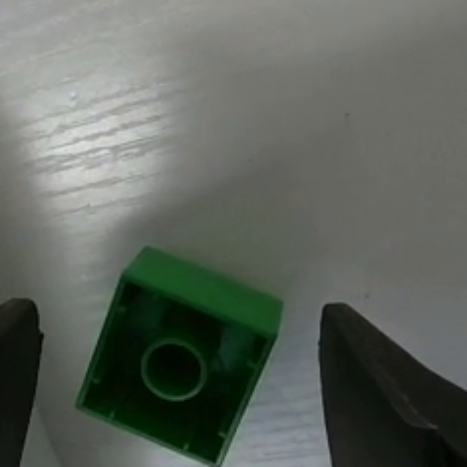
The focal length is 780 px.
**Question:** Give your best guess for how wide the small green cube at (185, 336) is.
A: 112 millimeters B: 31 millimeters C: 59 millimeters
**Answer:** B

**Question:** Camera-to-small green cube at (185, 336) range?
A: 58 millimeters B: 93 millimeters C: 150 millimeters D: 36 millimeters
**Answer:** C

